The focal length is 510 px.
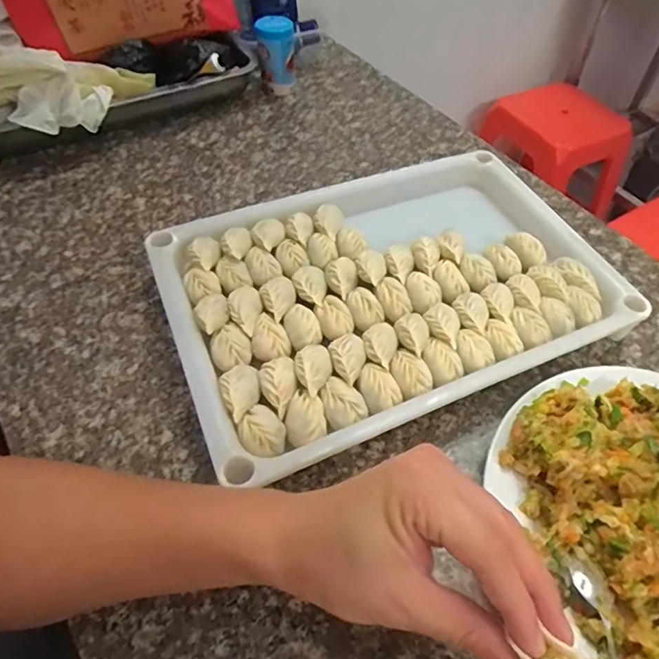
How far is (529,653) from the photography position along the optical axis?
0.222m

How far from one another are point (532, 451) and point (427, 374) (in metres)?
0.093

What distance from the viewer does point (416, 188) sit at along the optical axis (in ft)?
1.784

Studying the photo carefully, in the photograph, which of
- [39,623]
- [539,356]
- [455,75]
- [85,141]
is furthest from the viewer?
[455,75]

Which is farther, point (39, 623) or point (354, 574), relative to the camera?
point (39, 623)

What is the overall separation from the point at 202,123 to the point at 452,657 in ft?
2.109

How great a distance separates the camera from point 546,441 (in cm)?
34.2

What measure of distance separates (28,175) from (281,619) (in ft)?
1.805

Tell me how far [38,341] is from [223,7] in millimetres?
490

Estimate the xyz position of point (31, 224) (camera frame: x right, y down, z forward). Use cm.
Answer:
(-30.9, -11.2, 56.1)

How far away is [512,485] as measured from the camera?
1.166 feet

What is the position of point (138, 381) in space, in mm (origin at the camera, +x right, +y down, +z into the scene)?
(-155, 42, 439)

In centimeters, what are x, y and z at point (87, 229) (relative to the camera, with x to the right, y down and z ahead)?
(-25.3, -10.7, 55.9)

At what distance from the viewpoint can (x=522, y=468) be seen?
0.354 meters

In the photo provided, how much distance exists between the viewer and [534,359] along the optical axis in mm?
393

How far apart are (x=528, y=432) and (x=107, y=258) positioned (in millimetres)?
426

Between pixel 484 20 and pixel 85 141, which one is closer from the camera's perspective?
pixel 85 141

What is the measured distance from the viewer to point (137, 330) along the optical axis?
47.2 cm

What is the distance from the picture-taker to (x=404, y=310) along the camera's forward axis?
0.433m

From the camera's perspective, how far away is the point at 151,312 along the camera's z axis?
484 mm

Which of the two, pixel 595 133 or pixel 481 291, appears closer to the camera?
pixel 481 291

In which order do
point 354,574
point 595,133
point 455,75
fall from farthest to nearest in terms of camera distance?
point 455,75, point 595,133, point 354,574
